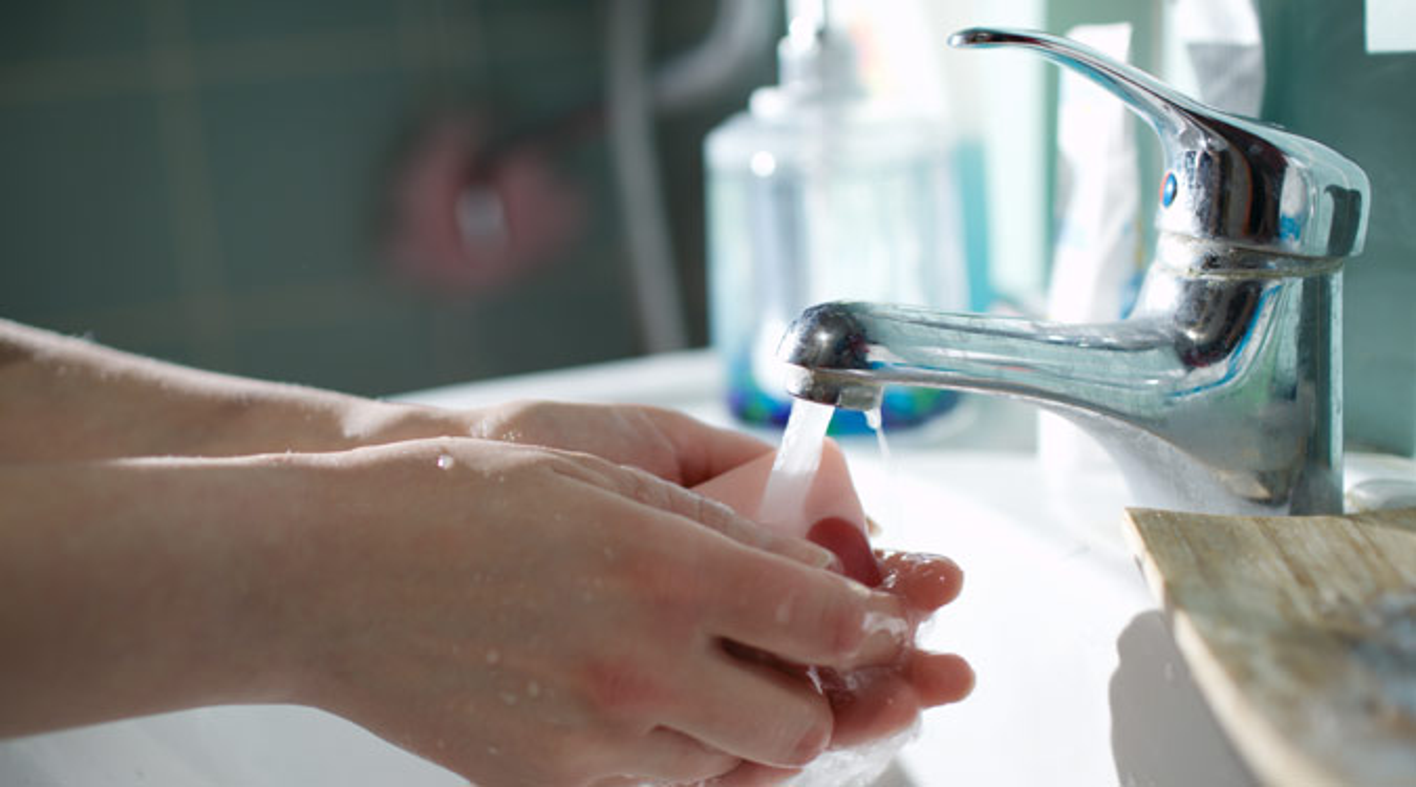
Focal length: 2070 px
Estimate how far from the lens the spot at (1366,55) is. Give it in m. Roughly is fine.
0.56 meters
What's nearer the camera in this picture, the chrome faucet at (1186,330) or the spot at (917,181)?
The chrome faucet at (1186,330)
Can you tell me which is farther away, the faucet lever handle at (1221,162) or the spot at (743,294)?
The spot at (743,294)
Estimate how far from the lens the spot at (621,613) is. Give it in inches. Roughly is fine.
18 inches
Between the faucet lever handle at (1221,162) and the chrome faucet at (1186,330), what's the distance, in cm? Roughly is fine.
5 centimeters
